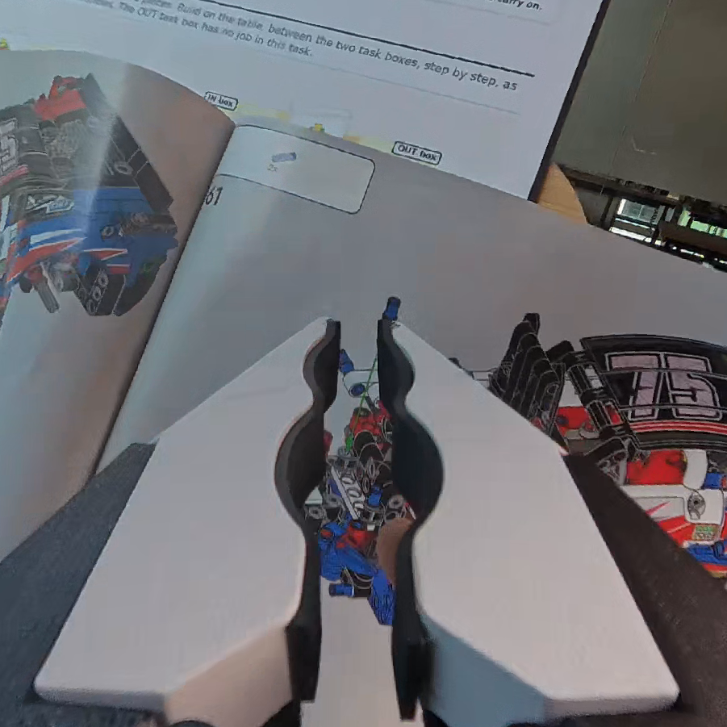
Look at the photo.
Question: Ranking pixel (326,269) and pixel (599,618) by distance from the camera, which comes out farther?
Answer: pixel (326,269)

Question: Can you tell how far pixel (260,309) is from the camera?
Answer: 19.9 centimeters

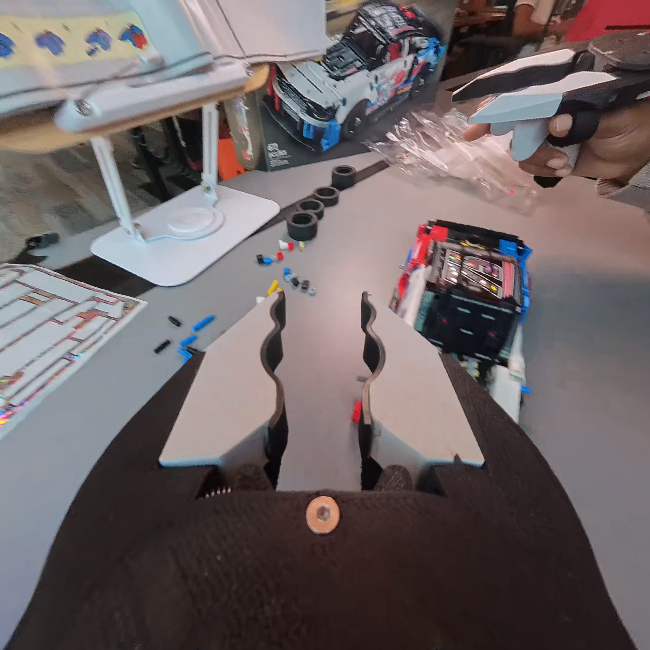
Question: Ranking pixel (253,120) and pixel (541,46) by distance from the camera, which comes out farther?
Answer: pixel (541,46)

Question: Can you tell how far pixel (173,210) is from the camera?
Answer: 42.4 centimeters

